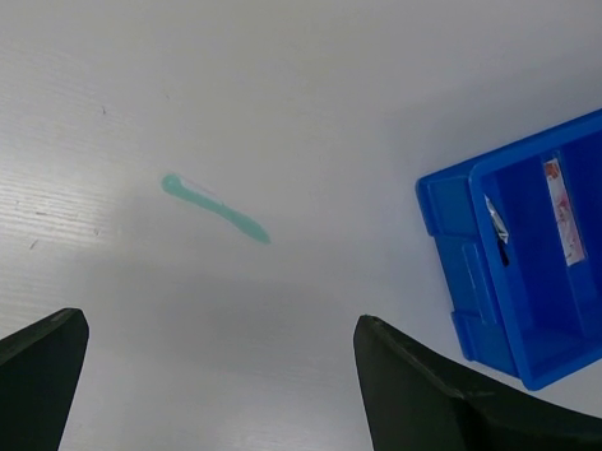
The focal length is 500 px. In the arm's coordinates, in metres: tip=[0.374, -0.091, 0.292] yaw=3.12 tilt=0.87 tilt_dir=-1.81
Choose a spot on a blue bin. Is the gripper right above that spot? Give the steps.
Blue bin: pixel (536, 223)
Going straight down, the gripper lands at: (146, 273)
Error right in the picture ≈ 0.354 m
Error up in the picture ≈ 0.048 m
Picture right, in the arm's axes = (cos(yaw), sin(yaw)) = (cos(3.12), sin(3.12)) = (-1.000, 0.022)
Picture up, in the arm's axes = (-sin(yaw), cos(yaw)) = (-0.022, -1.000)
Move = error right × picture right + error up × picture up = 0.354 × (-1.000, 0.022) + 0.048 × (-0.022, -1.000) = (-0.355, -0.040) m
Target = tip + move = (0.374, -0.091) + (-0.355, -0.040) = (0.019, -0.131) m
Length of the move = √((-0.355)² + (-0.040)²) = 0.357 m
Lined up (within 0.02 m)? 0.357 ≥ 0.02, so no
